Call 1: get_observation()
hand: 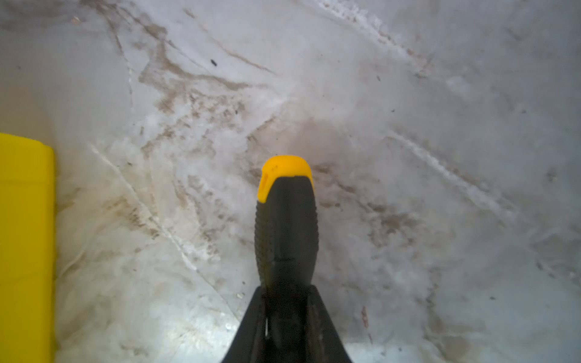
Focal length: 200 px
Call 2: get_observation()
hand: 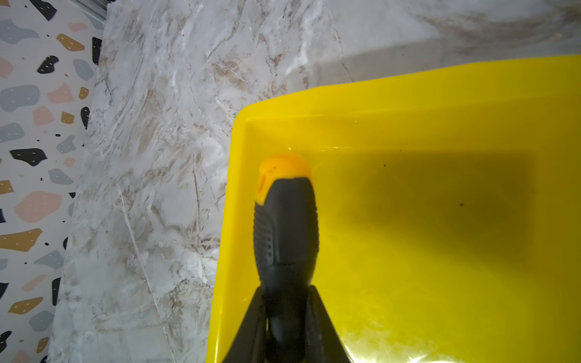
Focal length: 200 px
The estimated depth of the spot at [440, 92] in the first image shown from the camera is 10 centimeters.
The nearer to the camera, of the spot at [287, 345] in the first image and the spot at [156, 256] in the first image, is the spot at [287, 345] in the first image.
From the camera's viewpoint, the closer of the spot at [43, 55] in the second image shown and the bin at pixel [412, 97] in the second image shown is the bin at pixel [412, 97] in the second image shown.
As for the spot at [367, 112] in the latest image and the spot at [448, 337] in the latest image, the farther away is the spot at [448, 337] in the latest image.
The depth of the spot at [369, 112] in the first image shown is 10 centimeters.
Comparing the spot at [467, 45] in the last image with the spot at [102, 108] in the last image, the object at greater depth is the spot at [102, 108] in the last image.
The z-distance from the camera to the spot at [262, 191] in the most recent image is 8 centimeters.
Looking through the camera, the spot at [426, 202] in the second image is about 14 centimeters away.
